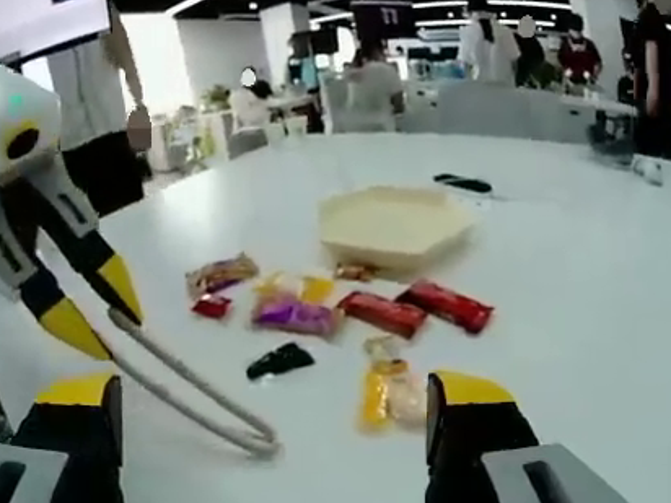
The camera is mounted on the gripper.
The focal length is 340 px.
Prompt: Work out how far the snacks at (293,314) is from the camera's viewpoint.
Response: Roughly 308 mm from the viewpoint.

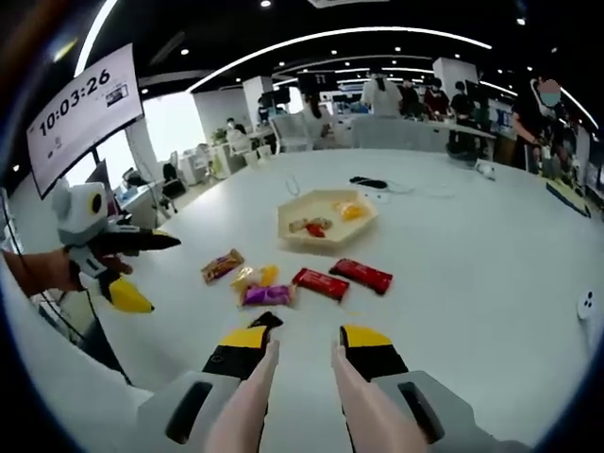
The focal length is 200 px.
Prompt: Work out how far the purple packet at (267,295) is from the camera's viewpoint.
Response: Roughly 271 mm from the viewpoint.

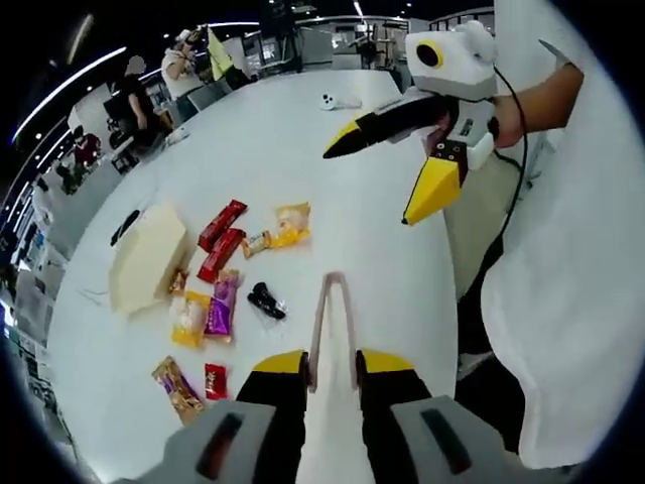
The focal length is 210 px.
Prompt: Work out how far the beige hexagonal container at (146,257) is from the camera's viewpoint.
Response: Roughly 283 mm from the viewpoint.

